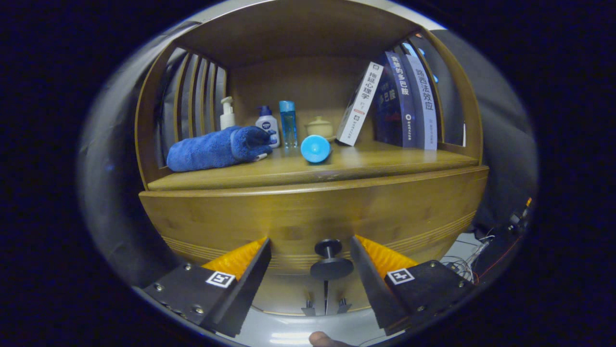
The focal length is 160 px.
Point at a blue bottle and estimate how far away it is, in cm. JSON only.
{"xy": [288, 123], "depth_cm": 37.4}
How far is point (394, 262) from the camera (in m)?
0.084
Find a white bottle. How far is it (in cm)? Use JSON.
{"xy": [267, 126], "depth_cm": 38.7}
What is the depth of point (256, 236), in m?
0.137
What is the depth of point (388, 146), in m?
0.289
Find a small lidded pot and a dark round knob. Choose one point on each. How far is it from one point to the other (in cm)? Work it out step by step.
Small lidded pot: at (319, 127), depth ≈ 35.6 cm
Dark round knob: at (331, 264), depth ≈ 10.9 cm
Offset in the image plane ≈ 22.0 cm
Depth offset = 35.6 - 10.9 = 24.7 cm
Total distance = sqrt(offset in the image plane^2 + depth offset^2) = sqrt(22.0^2 + 24.7^2) = 33.1 cm
